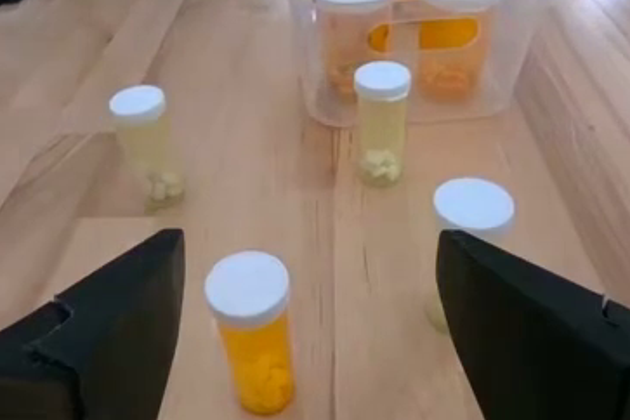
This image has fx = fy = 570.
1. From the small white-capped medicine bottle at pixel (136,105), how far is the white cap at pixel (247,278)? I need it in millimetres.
124 millimetres
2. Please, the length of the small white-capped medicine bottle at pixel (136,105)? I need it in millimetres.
62 millimetres
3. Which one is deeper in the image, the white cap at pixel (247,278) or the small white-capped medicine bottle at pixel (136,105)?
The small white-capped medicine bottle
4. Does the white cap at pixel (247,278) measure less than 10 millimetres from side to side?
Nope
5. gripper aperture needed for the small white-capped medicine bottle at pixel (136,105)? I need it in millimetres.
23 millimetres
